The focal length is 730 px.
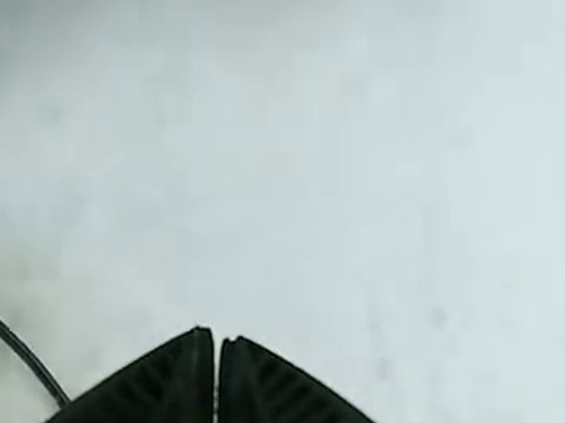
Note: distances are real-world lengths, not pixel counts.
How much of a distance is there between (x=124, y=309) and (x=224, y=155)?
0.070 metres

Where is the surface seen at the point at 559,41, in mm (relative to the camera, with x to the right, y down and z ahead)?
(114, -70, 317)

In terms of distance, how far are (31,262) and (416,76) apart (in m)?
0.167

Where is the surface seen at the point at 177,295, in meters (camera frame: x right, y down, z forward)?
(-0.037, 0.030, 0.259)

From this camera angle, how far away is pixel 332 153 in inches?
11.24

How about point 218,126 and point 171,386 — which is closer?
point 171,386

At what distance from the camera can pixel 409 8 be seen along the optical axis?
31.1 cm

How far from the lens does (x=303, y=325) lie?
0.263 metres

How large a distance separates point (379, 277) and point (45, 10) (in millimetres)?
165

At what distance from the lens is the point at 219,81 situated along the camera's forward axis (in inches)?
11.32

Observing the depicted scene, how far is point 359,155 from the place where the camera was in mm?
287

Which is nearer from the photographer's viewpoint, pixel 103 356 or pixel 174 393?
pixel 174 393

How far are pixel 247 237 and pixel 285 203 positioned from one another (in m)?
0.020

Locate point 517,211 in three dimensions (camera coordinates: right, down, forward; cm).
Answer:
(9.0, 0.0, 29.0)

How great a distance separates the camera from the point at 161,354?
125mm

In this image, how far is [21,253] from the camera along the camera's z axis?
255 mm

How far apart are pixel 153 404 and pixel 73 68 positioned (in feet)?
0.652

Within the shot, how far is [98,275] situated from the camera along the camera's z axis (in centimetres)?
25.7

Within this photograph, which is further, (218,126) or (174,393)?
(218,126)

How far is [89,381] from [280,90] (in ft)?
0.435

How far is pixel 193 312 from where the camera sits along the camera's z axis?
25.8 centimetres
